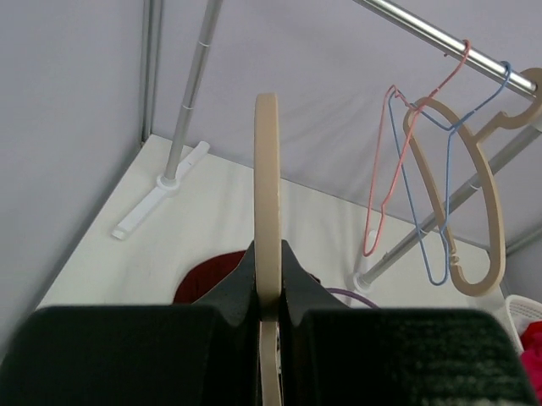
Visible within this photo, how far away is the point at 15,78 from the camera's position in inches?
14.24

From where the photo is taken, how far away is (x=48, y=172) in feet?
1.617

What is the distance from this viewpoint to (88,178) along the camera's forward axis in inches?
25.46

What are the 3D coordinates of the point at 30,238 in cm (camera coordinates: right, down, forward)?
(-37.4, 5.0, 50.4)

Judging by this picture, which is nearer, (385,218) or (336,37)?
(336,37)

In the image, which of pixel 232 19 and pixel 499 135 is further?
pixel 499 135

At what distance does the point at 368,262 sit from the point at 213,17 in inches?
25.86

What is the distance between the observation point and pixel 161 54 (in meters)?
0.743

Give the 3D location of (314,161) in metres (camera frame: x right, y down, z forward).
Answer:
(0.114, -0.122, 0.924)

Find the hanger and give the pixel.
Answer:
(267, 169)

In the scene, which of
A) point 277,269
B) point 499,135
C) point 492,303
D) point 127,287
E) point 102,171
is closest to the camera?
point 277,269

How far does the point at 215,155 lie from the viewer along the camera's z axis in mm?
944

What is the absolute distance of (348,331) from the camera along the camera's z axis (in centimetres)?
3.3

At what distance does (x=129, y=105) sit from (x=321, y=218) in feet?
1.826

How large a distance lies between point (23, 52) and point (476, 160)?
0.589 metres

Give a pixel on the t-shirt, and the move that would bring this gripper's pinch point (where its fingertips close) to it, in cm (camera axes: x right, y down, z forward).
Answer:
(207, 280), offset (-13.5, 13.8, 53.8)

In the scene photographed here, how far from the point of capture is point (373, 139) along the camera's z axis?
0.849 meters

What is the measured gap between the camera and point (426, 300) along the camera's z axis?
0.851 metres

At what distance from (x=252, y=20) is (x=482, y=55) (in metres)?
0.445
